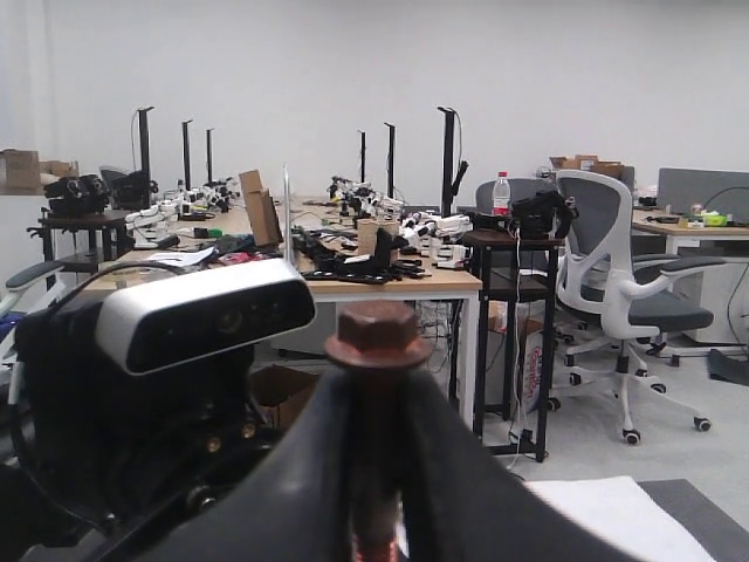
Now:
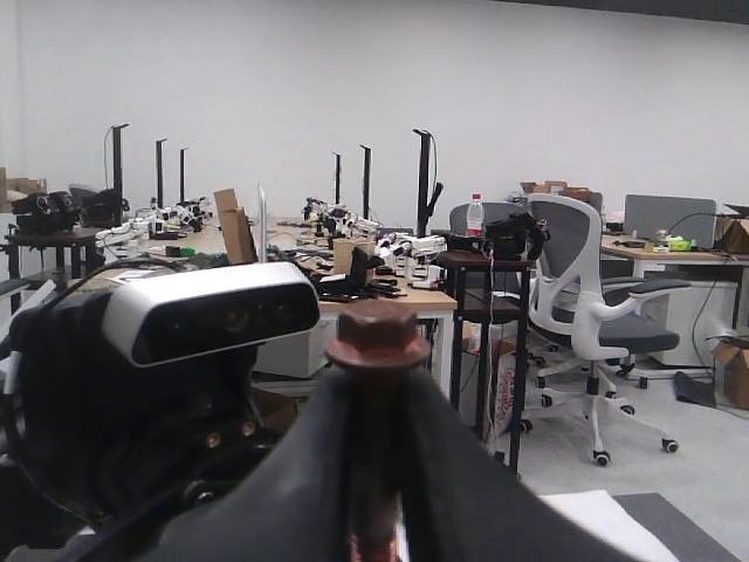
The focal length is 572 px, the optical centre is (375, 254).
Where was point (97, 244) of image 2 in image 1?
[127, 226]
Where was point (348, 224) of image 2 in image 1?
[373, 203]
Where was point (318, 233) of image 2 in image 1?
[344, 212]
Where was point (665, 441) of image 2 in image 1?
[697, 420]
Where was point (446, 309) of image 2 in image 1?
[471, 290]
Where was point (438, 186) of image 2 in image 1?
[463, 165]
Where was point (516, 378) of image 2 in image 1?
[544, 357]
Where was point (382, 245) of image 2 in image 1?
[406, 225]
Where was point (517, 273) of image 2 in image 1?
[545, 251]
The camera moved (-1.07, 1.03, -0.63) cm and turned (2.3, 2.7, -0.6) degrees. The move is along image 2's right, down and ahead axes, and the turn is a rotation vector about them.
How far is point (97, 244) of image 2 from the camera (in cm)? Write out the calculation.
Match in image 1: (127, 226)
Lens distortion: small
With the camera's turn undone = (127, 226) rotated by (-2.3, -2.7, 0.6) degrees = (95, 246)
Parallax in x = 95 - 97 = -2 px, too small to triangulate
Depth by eye ≈ 234.6 cm
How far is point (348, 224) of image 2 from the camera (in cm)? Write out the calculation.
Match in image 1: (373, 203)
Lens distortion: small
With the camera's turn undone = (373, 203) rotated by (-2.3, -2.7, 0.6) degrees = (346, 226)
Parallax in x = 346 - 348 = -2 px, too small to triangulate
Depth by eye ≈ 314.1 cm
